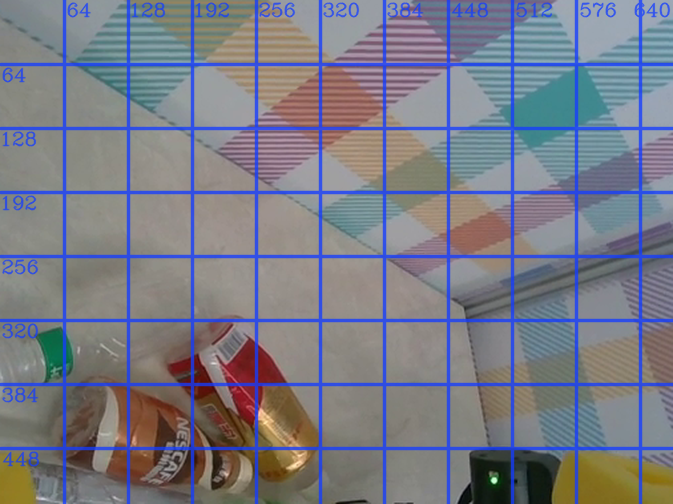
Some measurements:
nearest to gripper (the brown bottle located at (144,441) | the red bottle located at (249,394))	The brown bottle
